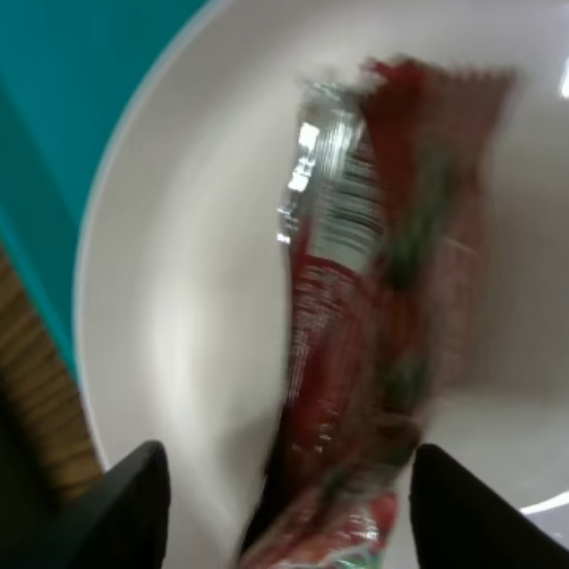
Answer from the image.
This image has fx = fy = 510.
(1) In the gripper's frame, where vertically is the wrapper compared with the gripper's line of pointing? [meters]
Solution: up by 0.046
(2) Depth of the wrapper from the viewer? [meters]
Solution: 0.087
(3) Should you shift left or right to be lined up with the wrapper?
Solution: right
